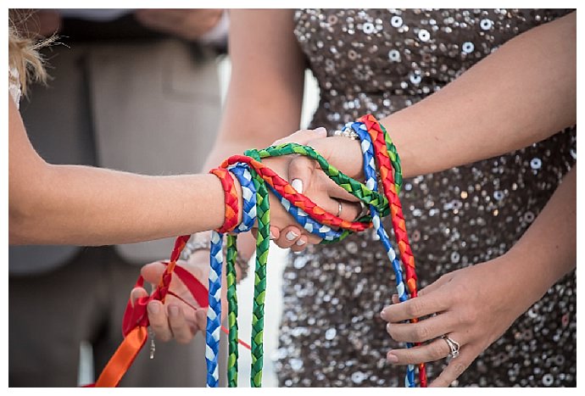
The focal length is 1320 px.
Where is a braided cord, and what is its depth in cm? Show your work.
Location: (395, 206)
Edge pixels: (370, 114), (426, 384)
Size in the image = √((426 − 370)² + (384 − 114)²) = 276 px
Actual size ≈ 26.6 cm
Depth = focal length × actual size ÷ size in the image = 1320 × 26.6 ÷ 276 = 127.2 cm
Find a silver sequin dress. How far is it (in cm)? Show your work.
Location: (429, 205)
Edge pixels: (414, 9), (431, 378)
Size in the image = √((431 − 414)² + (378 − 9)²) = 369 px
Actual size ≈ 42.1 cm
Depth = focal length × actual size ÷ size in the image = 1320 × 42.1 ÷ 369 = 150.6 cm
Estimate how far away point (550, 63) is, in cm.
139.1
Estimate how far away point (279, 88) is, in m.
1.57
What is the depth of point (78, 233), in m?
1.13
